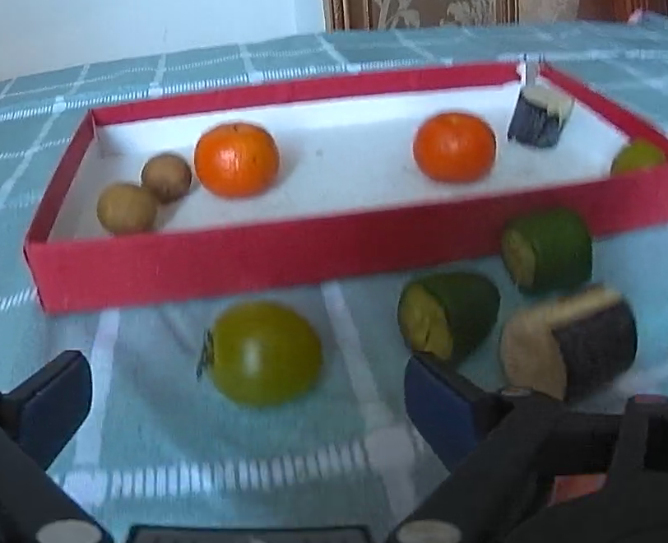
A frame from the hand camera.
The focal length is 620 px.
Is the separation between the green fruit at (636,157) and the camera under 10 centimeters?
No

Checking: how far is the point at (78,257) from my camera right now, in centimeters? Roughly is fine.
Close to 22 centimeters.

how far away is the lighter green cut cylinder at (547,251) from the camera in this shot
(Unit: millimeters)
The lighter green cut cylinder at (547,251) sits about 228 millimeters away.

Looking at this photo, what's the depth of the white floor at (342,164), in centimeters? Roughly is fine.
It's roughly 35 centimeters from the lens.

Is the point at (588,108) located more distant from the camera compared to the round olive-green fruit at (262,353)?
Yes

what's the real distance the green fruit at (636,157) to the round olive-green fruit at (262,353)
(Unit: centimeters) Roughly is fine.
Approximately 22 centimeters.

